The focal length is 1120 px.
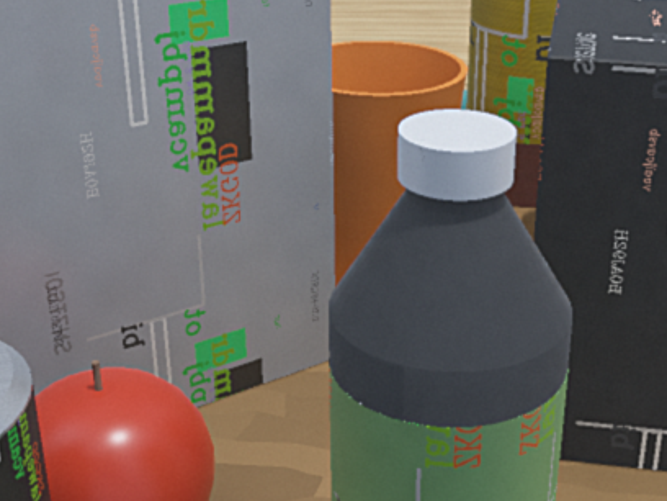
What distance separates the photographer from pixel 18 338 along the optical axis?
1.360 feet

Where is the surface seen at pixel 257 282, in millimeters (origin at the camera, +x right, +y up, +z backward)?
(-31, -13, -462)

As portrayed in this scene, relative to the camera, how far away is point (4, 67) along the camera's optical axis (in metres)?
0.374

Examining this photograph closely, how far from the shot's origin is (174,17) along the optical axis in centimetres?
39.8

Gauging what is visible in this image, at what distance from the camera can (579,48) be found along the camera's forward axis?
1.214 ft

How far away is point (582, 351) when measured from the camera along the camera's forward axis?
0.408 m

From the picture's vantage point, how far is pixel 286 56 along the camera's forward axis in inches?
16.88

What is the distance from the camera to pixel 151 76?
40.2cm

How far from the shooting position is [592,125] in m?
0.369

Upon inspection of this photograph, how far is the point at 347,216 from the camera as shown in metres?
0.533
